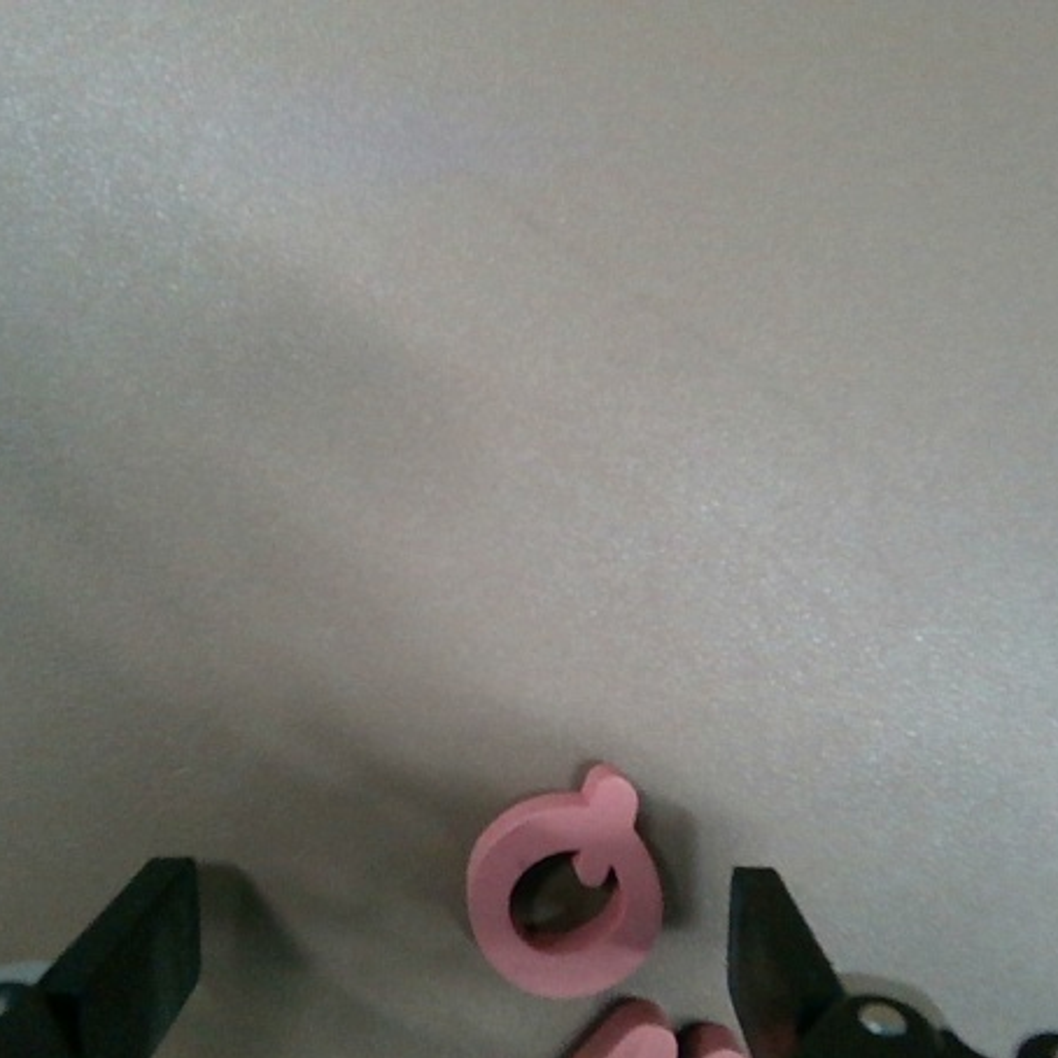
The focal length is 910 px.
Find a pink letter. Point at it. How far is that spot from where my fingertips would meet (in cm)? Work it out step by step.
Where the fingertips would meet: pixel (465, 910), depth ≈ 16.4 cm
Pink letter: pixel (586, 826), depth ≈ 14.4 cm
Forward = object depth − fingertip depth = 14.4 − 16.4 = -2.0 cm
Right of the fingertips ≈ 2.0 cm
Down from the fingertips ≈ -2.1 cm
Distance = √(forward² + right² + down²) = √((-2.0)² + 2.0² + (-2.1)²) = 3.5 cm
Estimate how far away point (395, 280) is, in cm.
14.3
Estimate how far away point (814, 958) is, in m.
0.120
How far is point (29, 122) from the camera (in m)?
0.138
